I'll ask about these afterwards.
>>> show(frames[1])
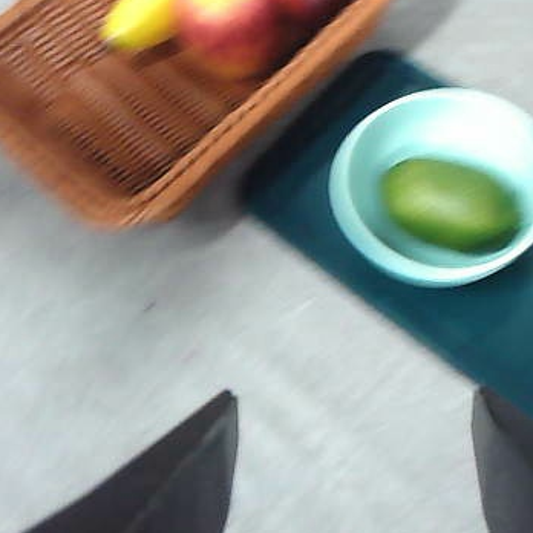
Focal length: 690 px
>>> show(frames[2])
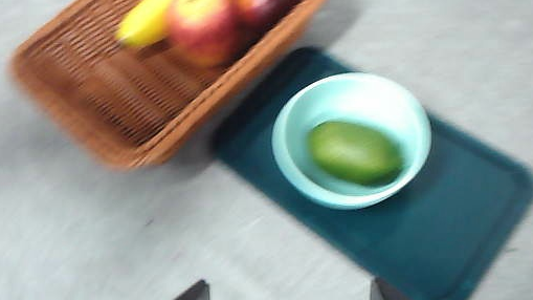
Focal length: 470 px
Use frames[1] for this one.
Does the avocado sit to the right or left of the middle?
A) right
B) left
A) right
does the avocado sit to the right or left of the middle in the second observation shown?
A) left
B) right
B) right
